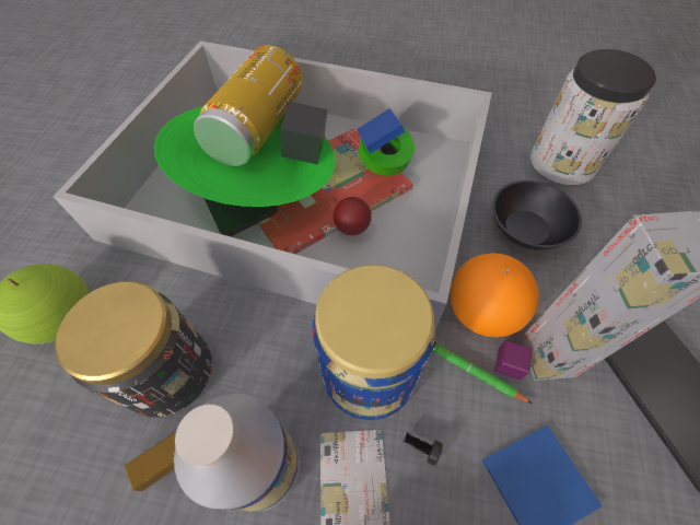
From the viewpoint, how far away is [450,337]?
39.9 centimetres

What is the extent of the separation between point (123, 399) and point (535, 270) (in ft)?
1.343

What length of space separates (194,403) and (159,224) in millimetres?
170

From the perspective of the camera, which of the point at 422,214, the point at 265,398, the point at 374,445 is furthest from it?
the point at 422,214

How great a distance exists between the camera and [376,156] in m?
0.479

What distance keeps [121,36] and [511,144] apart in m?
0.684

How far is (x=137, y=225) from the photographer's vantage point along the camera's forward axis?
400 millimetres

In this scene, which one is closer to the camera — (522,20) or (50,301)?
(50,301)

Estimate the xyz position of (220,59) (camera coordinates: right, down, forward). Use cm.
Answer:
(-18.2, -28.5, 56.3)

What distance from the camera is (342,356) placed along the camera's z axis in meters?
0.255

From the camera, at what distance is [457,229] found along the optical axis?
37.8 centimetres

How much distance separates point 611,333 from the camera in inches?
11.05

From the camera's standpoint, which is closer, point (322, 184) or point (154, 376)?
point (154, 376)

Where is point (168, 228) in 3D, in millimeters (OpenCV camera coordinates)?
(-172, -33, 382)

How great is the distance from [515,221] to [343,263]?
20.9 cm

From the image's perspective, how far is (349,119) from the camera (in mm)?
575

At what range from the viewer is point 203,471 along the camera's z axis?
22.0 centimetres
